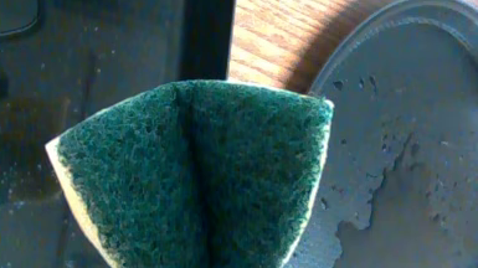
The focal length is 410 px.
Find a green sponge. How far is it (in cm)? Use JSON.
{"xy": [194, 205], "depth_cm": 8.3}
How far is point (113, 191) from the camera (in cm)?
7.7
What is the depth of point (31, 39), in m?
0.197
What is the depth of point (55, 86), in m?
0.204
